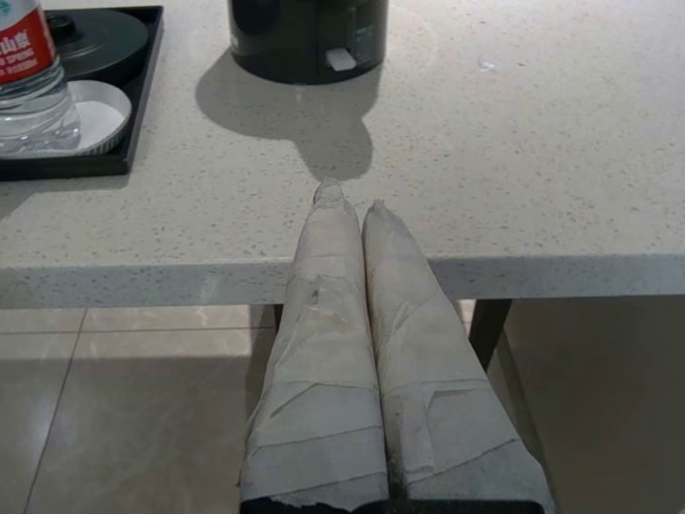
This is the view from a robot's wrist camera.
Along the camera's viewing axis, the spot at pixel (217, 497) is 106.6cm out.
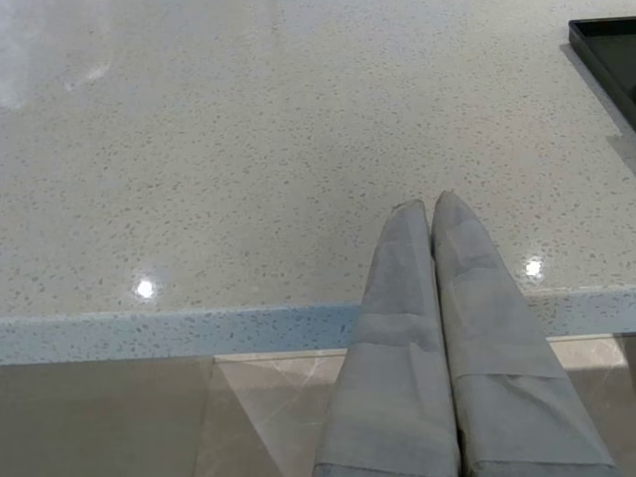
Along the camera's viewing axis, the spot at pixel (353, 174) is 39.8cm out.
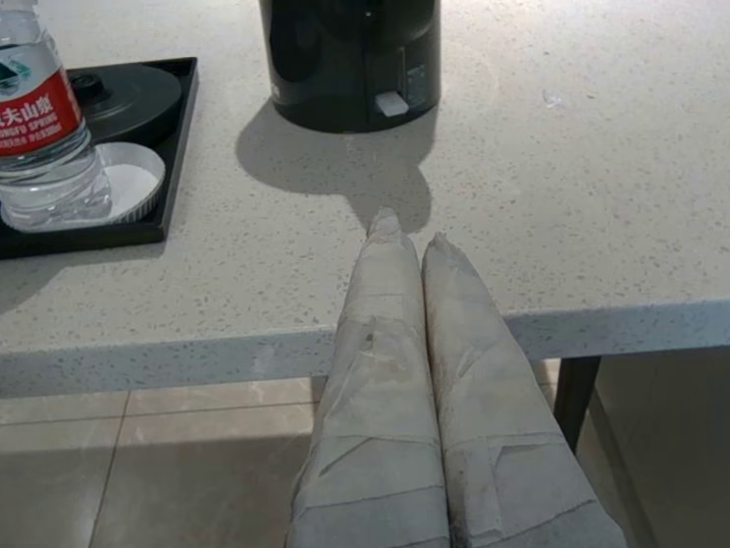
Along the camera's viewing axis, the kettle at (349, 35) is 39.4cm out.
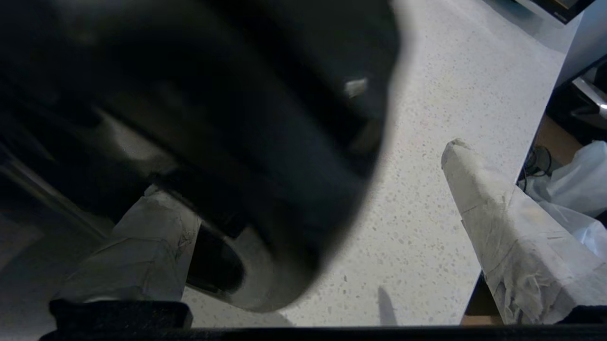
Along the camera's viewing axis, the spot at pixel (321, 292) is 19.9cm out.
